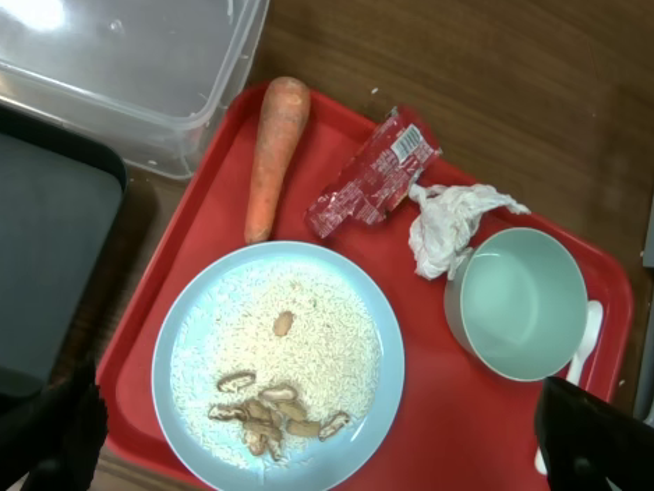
[request] Which half of the picture would contain the white tissue, right or left, after a flip that keeps the top and bottom edges where they are?
[reply] left
[request] Which side of the white tissue do I put my fingers on to slide it farther from the gripper, left or right, in the camera view?
[reply] left
[request] To slide the red serving tray located at (460, 442) to the horizontal centre of the photo, which way should it move, right or left?
[reply] left
[request] Where should a text box go to avoid covering the red serving tray located at (460, 442), right or left?
[reply] left
[request] Zoomed in at the top of this image and scrolling down, which of the white tissue or the carrot comes into view first?
[reply] the carrot
